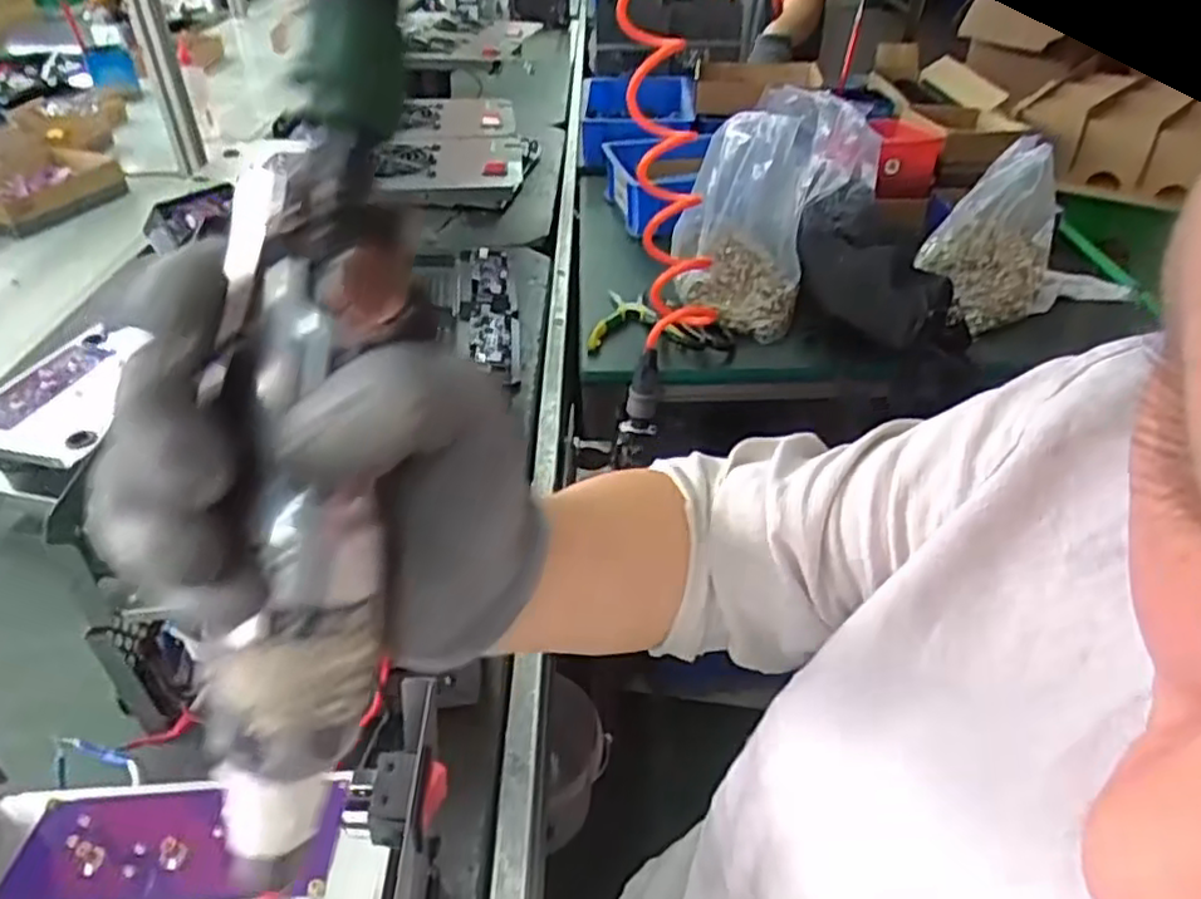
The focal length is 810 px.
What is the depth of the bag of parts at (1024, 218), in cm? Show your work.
Edge pixels: (1025, 134), (1120, 302)
True span ~ 23.6 cm
Span in pixels = sqrt((1120 - 1025)**2 + (302 - 134)**2) = 193 px
Depth = focal length * true span / span in pixels = 810 * 23.6 / 193 = 99.0 cm
